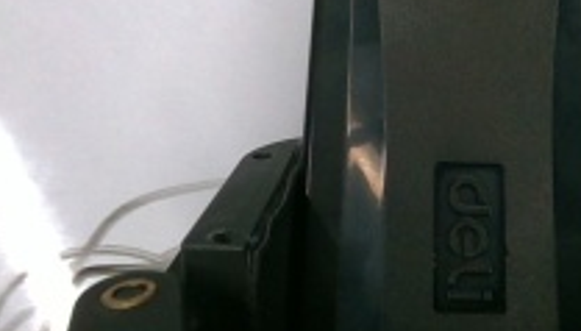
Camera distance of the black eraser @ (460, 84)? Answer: Close to 7.6 cm.
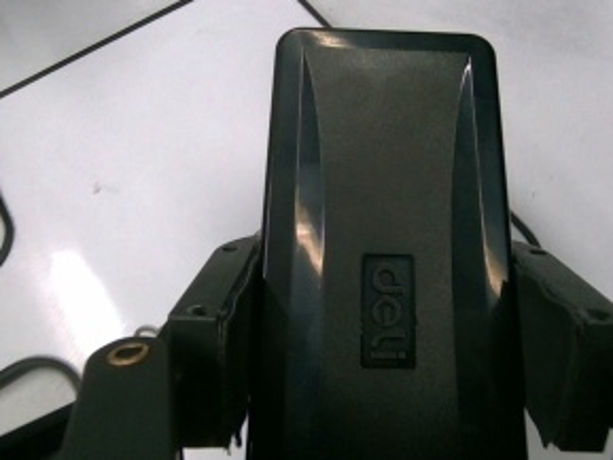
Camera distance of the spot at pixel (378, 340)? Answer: Close to 7.2 cm.
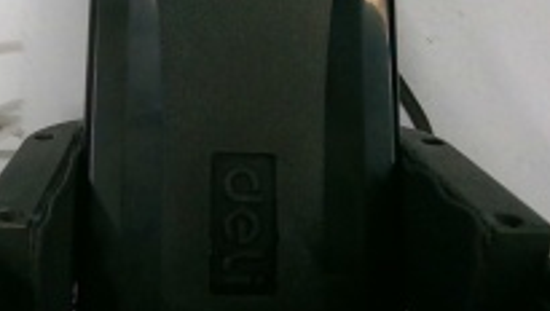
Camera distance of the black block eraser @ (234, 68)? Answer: Close to 7.9 cm.
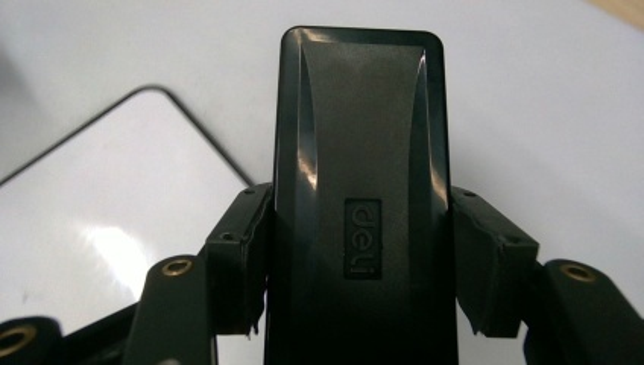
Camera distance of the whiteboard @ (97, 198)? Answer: Close to 19.0 cm.
